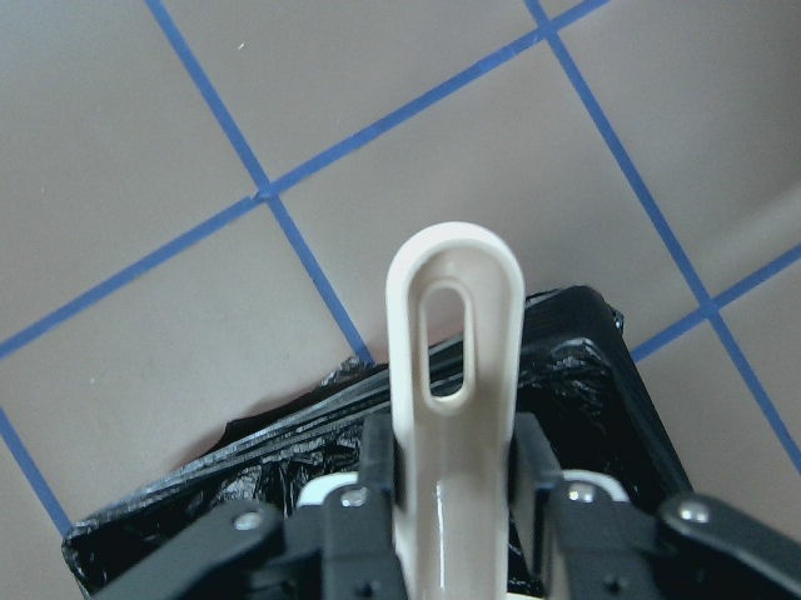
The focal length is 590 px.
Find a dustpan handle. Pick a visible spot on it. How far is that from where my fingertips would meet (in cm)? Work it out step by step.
Where the fingertips would meet: pixel (452, 440), depth ≈ 15.9 cm
Dustpan handle: pixel (452, 513), depth ≈ 16.0 cm
Ahead = object depth − fingertip depth = 16.0 − 15.9 = 0.1 cm
Right of the fingertips ≈ 0.0 cm
Down from the fingertips ≈ 2.0 cm
Total distance = √(ahead² + right² + down²) = √(0.1² + 0.0² + 2.0²) = 2.0 cm
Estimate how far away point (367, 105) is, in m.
0.43
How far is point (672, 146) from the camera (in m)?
0.44
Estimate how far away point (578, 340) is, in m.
0.32
